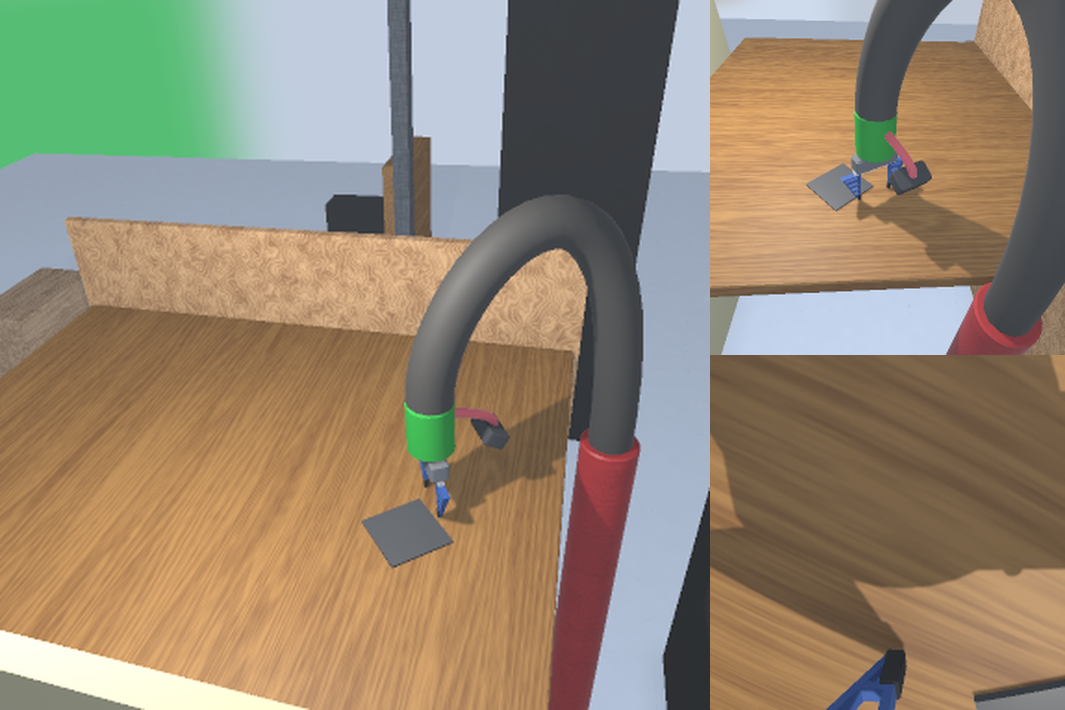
Estimate the camera's range to the spot at [1040, 536].
[a] 9.8 cm [b] 5.1 cm [c] 2.6 cm
a
Please verify whether the lens is less than 4.7 cm from the spot at [872, 464].
[a] Yes [b] No
b
Can you tell how far the spot at [722, 566] is from the camera?
[a] 18.3 cm [b] 12.0 cm
b
what is distance of the spot at [1012, 408] to the camera
[a] 8.8 cm [b] 5.8 cm
a
The spot at [955, 511] is how far from the camera?
[a] 2.7 cm [b] 10.0 cm [c] 5.2 cm
b
how far between the spot at [1012, 408] and the spot at [1040, 536]
[a] 3.3 cm [b] 4.9 cm
a
the depth at the spot at [729, 472]?
[a] 10.7 cm [b] 17.0 cm
a
